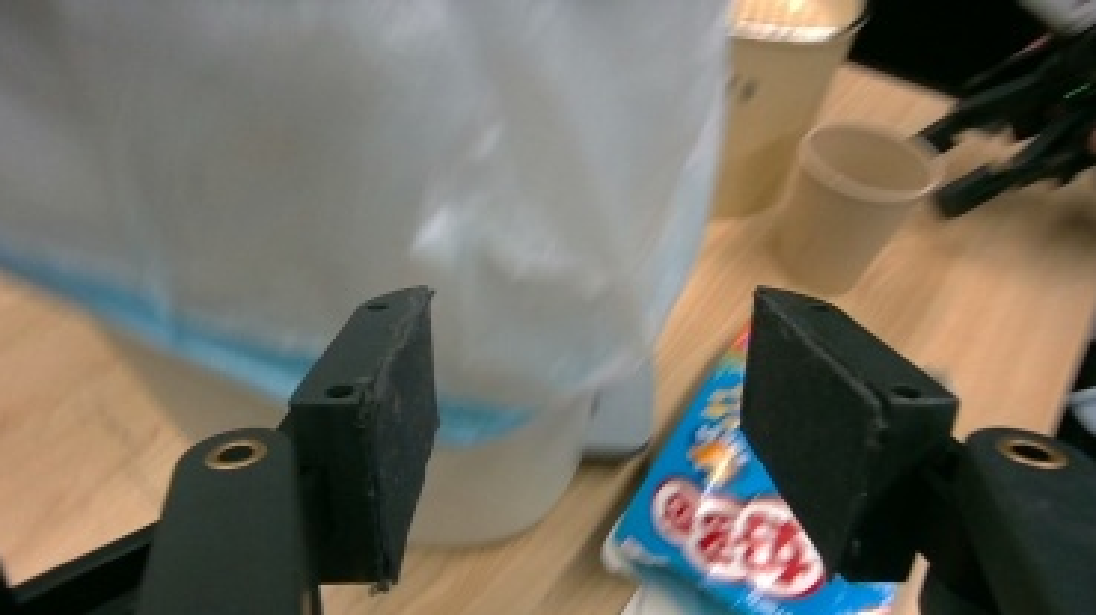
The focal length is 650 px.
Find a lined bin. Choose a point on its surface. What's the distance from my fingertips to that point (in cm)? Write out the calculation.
Where the fingertips would meet: at (604, 368), depth ~ 11.2 cm
Lined bin: at (363, 179), depth ~ 12.0 cm
Ahead = object depth - fingertip depth = 12.0 - 11.2 = 0.8 cm
Right of the fingertips ~ -4.4 cm
Down from the fingertips ~ -3.5 cm
Distance = sqrt(ahead**2 + right**2 + down**2) = sqrt(0.8**2 + (-4.4)**2 + (-3.5)**2) = 5.7 cm
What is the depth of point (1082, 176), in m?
0.502
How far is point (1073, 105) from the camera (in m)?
0.388
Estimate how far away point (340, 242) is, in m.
0.132
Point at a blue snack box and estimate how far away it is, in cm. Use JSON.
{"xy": [747, 548], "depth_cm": 26.7}
